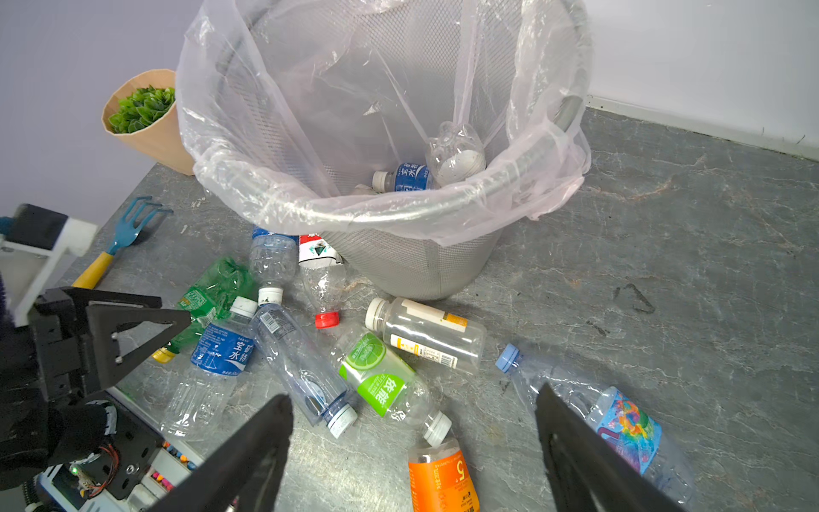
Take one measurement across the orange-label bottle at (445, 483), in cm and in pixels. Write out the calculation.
Real size ≈ 6.3 cm
Edge pixels: (411, 489), (471, 480)
Apparent size = √((471 − 411)² + (489 − 480)²) = 61 px
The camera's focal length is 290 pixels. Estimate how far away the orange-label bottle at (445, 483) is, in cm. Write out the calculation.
Distance = focal length × real size / apparent size = 290 × 6.3 / 61 = 30.0 cm
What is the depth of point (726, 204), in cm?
41.4
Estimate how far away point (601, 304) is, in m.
0.384
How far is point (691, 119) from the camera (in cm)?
48.6
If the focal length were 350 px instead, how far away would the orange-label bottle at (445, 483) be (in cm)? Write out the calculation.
Distance = focal length × real size / apparent size = 350 × 6.3 / 61 = 36.1 cm
